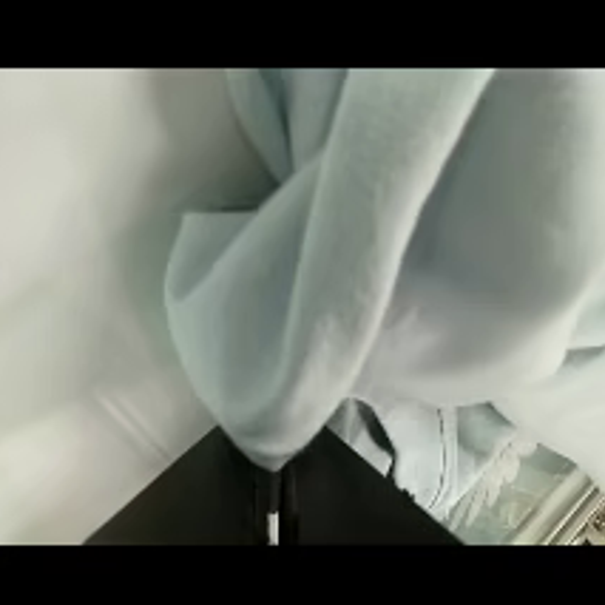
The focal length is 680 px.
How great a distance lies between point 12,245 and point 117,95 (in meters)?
0.03

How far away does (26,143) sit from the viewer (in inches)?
4.65

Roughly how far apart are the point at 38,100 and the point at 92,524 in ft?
0.34

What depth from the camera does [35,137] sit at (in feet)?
0.39

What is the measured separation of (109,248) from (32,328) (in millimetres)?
22

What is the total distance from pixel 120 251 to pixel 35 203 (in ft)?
0.07

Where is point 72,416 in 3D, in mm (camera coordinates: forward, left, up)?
(150, 51, -25)

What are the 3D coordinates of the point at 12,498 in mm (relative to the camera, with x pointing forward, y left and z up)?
(146, 63, -43)

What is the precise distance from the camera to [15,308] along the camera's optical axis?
12.9cm

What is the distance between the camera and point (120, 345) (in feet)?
0.50

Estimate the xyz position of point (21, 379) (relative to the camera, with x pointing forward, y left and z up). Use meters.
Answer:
(0.136, 0.057, -0.016)

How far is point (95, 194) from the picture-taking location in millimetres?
132

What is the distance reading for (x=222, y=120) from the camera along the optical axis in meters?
0.15

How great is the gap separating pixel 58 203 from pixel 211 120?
0.122 feet

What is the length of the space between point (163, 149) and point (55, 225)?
0.03 metres

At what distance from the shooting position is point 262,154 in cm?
15.0

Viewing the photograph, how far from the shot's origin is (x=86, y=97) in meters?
0.12

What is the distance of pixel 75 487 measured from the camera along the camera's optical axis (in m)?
0.16
